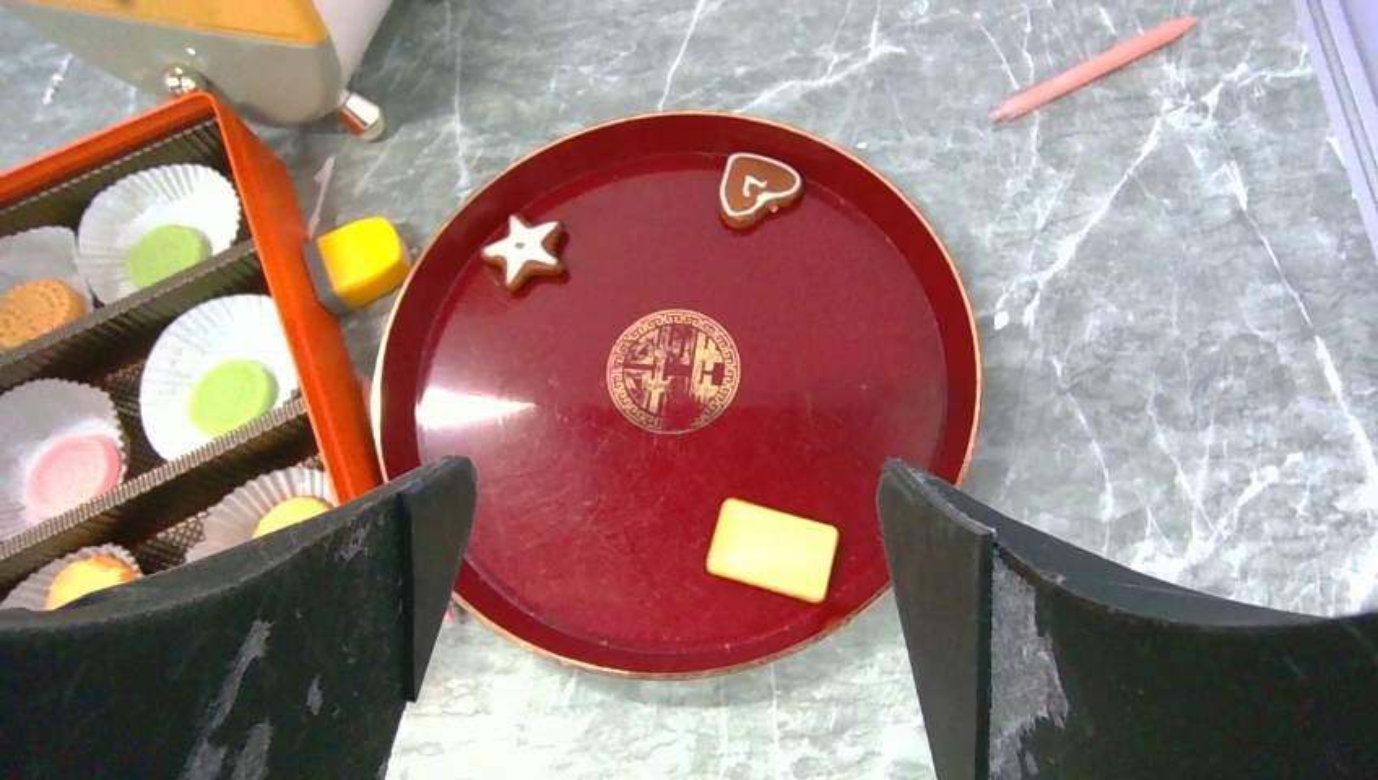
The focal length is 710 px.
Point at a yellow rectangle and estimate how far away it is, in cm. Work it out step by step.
Position in the image: (772, 548)
Endpoints: (713, 533), (831, 566)
Apparent size = √((831 - 713)² + (566 - 533)²) = 123 px
Physical size ≈ 5.6 cm
Depth = focal length × physical size / apparent size = 710 × 5.6 / 123 = 32.3 cm
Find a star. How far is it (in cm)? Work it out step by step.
Position in the image: (524, 252)
Endpoints: (489, 262), (565, 232)
Apparent size = √((565 - 489)² + (262 - 232)²) = 82 px
Physical size ≈ 4.6 cm
Depth = focal length × physical size / apparent size = 710 × 4.6 / 82 = 39.8 cm
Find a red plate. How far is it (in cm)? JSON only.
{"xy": [819, 304], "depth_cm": 37.8}
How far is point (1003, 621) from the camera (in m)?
0.089
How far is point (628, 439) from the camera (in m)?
0.361
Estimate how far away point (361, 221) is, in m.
0.403
